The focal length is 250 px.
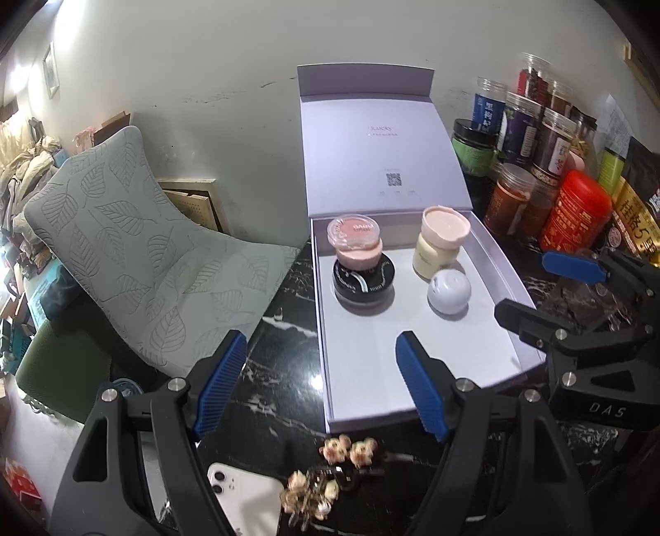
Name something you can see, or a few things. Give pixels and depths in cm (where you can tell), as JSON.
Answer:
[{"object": "cream jar", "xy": [439, 248], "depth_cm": 26.0}, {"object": "white phone", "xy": [243, 499]}, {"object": "black marble counter", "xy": [289, 363], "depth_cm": 24.0}, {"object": "pink jar", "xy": [356, 243], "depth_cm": 25.9}, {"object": "open lavender box", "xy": [487, 256], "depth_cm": 27.6}, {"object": "black jar", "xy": [363, 285], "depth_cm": 25.7}]

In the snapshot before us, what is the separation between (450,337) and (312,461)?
187 mm

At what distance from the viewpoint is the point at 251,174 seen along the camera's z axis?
0.662m

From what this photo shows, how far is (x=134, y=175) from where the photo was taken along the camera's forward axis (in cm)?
56.6

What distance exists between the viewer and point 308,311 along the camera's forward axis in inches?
11.14

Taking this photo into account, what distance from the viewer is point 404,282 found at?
296mm

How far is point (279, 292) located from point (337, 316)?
0.079m

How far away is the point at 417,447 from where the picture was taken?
17.1cm

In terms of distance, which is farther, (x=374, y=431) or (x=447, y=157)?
(x=447, y=157)

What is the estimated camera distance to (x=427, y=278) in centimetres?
29.4

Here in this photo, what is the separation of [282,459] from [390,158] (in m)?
0.367

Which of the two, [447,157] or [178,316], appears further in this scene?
[178,316]

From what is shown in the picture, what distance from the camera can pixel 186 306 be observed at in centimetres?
62.0

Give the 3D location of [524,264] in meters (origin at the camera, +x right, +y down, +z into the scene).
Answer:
(0.321, 0.000, 0.308)

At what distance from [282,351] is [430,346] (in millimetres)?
154

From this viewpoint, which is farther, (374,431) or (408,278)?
(408,278)

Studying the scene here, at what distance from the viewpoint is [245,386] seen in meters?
0.222

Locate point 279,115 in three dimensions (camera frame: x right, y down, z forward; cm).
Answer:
(-10.1, -34.5, 51.1)
